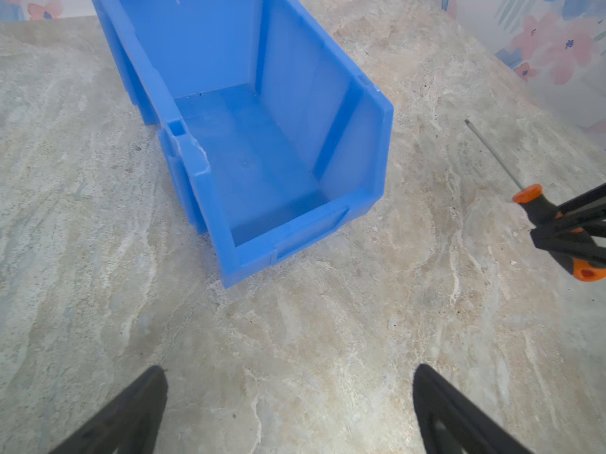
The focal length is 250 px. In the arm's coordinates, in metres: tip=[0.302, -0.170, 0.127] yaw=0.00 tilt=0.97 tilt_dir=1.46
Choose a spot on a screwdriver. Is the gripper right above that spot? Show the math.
Screwdriver: pixel (539, 209)
Spot straight below the gripper: (263, 379)
Error right in the image ≈ 0.213 m
Error up in the image ≈ 0.112 m
Image right, in the arm's axes = (cos(yaw), sin(yaw)) = (cos(0.00), sin(0.00)) = (1.000, 0.000)
Image up, in the arm's axes = (-sin(yaw), cos(yaw)) = (0.000, 1.000)
Move = error right · image right + error up · image up = 0.213 · (1.000, 0.000) + 0.112 · (0.000, 1.000) = (0.213, 0.112) m
Goal = tip + move = (0.302, -0.170) + (0.213, 0.112) = (0.515, -0.058) m
Length of the move = √(0.213² + 0.112²) = 0.241 m
Lined up (within 0.02 m)? 0.241 ≥ 0.02, so no
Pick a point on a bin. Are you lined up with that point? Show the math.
Bin: pixel (266, 109)
Spot straight below the gripper: (263, 379)
Error right in the image ≈ -0.009 m
Error up in the image ≈ 0.271 m
Image right, in the arm's axes = (cos(yaw), sin(yaw)) = (cos(0.00), sin(0.00)) = (1.000, 0.000)
Image up, in the arm's axes = (-sin(yaw), cos(yaw)) = (0.000, 1.000)
Move = error right · image right + error up · image up = -0.009 · (1.000, 0.000) + 0.271 · (0.000, 1.000) = (-0.009, 0.271) m
Goal = tip + move = (0.302, -0.170) + (-0.009, 0.271) = (0.293, 0.101) m
Length of the move = √((-0.009)² + 0.271²) = 0.271 m
Lined up (within 0.02 m)? 0.271 ≥ 0.02, so no
